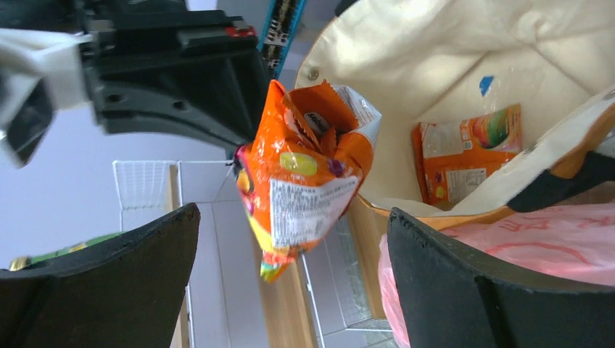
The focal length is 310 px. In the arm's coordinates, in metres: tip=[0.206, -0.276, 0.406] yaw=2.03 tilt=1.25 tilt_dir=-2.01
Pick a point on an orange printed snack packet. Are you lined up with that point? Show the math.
Orange printed snack packet: pixel (304, 182)
Going straight down, the gripper lands at: (492, 197)
Gap right in the picture: about -0.002 m
Gap up in the picture: about 0.014 m
Picture right, in the arm's axes = (cos(yaw), sin(yaw)) = (cos(2.03), sin(2.03)) = (-0.443, 0.896)
Picture up, in the arm's axes = (-sin(yaw), cos(yaw)) = (-0.896, -0.443)
Move = gap right * picture right + gap up * picture up = -0.002 * (-0.443, 0.896) + 0.014 * (-0.896, -0.443) = (-0.012, -0.008) m
Goal = tip + move = (0.206, -0.276) + (-0.012, -0.008) = (0.194, -0.284) m
Distance to move = sqrt((-0.012)^2 + (-0.008)^2) = 0.014 m
Lined up (within 0.02 m)? 0.014 < 0.02, so yes
